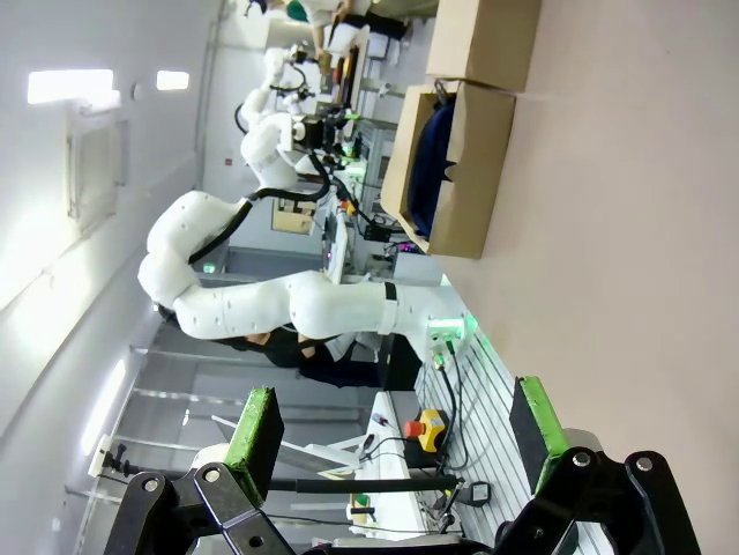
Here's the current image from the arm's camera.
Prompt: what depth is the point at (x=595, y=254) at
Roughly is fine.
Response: The point at (x=595, y=254) has a depth from the camera of 36 centimetres.

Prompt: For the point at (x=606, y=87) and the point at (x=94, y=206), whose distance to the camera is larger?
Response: Checking the point at (x=606, y=87) against the point at (x=94, y=206), the farther from the camera turns out to be the point at (x=94, y=206).

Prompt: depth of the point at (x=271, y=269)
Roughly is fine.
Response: The point at (x=271, y=269) sits 510 centimetres from the camera.

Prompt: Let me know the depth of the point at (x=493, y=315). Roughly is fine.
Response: The point at (x=493, y=315) has a depth from the camera of 55 centimetres.

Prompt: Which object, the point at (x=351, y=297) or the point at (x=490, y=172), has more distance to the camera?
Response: In this photo, of the point at (x=351, y=297) and the point at (x=490, y=172), the more distant one is the point at (x=351, y=297).

